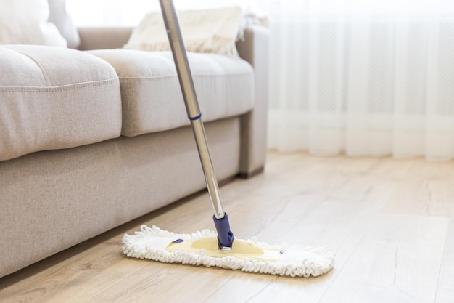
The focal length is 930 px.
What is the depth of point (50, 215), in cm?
244.8
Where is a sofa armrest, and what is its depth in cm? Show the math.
Position in the image: (259, 111)
Endpoints: (254, 174), (257, 25)
Span in pixels = sqrt((257 - 254)**2 + (174 - 25)**2) = 149 px
Actual span ~ 57.4 cm
Depth = focal length * actual span / span in pixels = 930 * 57.4 / 149 = 358.3 cm
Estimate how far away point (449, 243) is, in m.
2.662
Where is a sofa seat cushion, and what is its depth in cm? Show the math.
Position in the image: (165, 91)
Endpoints: (120, 86), (254, 89)
Span in pixels = sqrt((254 - 120)**2 + (89 - 86)**2) = 134 px
Actual span ~ 41.3 cm
Depth = focal length * actual span / span in pixels = 930 * 41.3 / 134 = 286.6 cm
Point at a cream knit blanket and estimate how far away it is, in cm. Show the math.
Position in the image: (192, 31)
Endpoints: (130, 37), (240, 25)
Span in pixels = sqrt((240 - 130)**2 + (37 - 25)**2) = 111 px
Actual span ~ 41.8 cm
Depth = focal length * actual span / span in pixels = 930 * 41.8 / 111 = 350.2 cm
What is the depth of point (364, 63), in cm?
413.7
